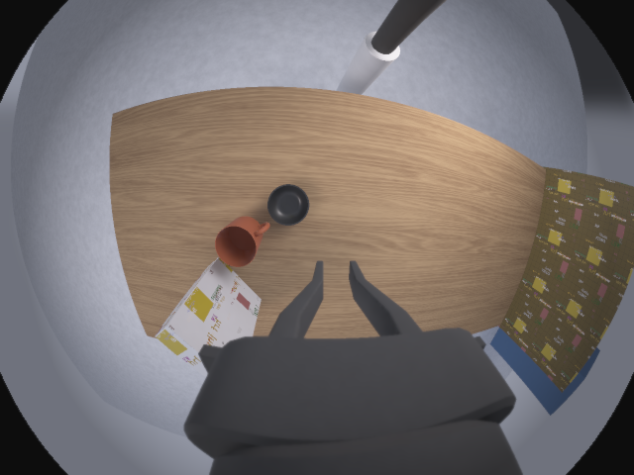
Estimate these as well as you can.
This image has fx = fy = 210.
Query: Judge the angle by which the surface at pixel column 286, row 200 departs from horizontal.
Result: Approx. 1 deg.
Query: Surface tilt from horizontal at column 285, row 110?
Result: Approx. 0 deg.
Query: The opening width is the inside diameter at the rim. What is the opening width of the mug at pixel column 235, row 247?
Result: Approx. 3.2 in.
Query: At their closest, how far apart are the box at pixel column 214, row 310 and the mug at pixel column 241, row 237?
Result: Approx. 1.9 in.
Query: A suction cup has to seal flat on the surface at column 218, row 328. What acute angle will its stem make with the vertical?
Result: Approx. 90 deg.
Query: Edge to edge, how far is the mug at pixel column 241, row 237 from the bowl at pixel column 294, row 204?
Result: Approx. 0.5 in.
